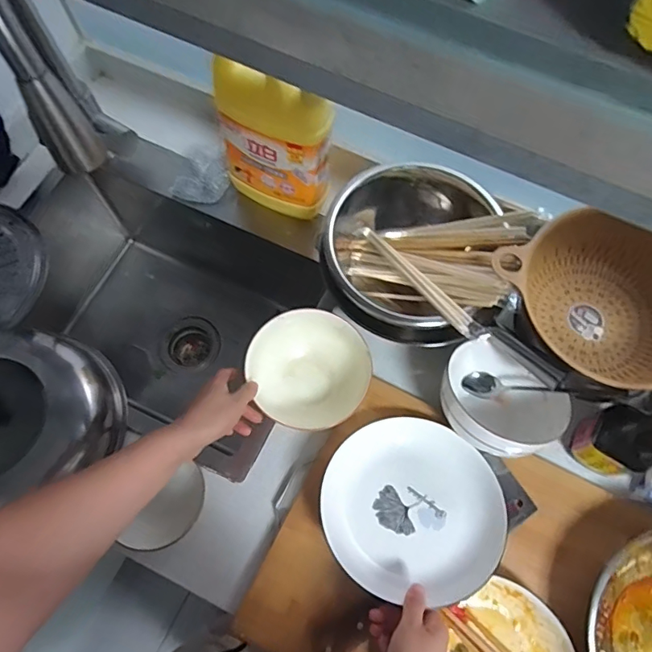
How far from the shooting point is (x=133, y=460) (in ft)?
1.348

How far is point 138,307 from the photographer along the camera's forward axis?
3.141 ft

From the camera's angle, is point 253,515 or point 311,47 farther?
point 253,515

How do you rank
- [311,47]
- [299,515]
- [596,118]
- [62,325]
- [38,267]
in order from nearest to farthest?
[596,118] → [311,47] → [299,515] → [38,267] → [62,325]

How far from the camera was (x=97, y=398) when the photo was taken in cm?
61.1

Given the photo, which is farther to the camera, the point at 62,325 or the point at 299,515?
the point at 62,325

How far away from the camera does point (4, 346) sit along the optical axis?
0.659 metres

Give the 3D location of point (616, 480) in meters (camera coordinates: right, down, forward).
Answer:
(0.362, 0.192, 0.575)

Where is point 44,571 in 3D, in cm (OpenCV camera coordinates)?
(-18.8, 16.5, 32.0)

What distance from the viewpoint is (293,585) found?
1.740 ft

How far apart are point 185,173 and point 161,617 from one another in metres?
1.160

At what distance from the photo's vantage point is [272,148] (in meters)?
0.624

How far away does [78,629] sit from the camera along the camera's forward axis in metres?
1.022

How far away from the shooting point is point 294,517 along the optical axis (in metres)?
0.565

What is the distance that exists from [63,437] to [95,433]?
3.3 cm

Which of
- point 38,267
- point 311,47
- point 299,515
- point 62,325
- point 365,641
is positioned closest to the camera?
point 311,47

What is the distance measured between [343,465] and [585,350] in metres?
0.345

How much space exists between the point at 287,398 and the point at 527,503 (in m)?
0.323

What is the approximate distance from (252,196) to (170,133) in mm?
192

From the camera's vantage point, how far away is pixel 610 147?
0.744 feet

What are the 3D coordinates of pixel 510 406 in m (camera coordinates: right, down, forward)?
(0.235, 0.103, 0.598)

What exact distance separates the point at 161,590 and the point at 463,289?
125.1cm

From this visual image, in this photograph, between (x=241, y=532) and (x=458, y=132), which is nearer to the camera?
(x=458, y=132)
